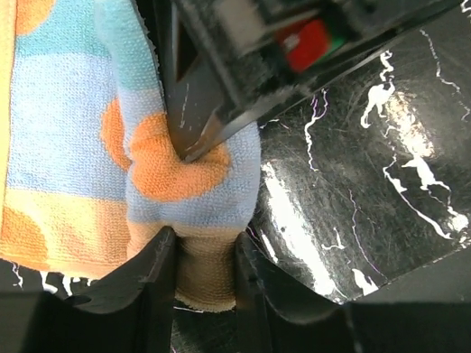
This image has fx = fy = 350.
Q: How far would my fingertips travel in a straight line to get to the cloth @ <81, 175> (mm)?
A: 60
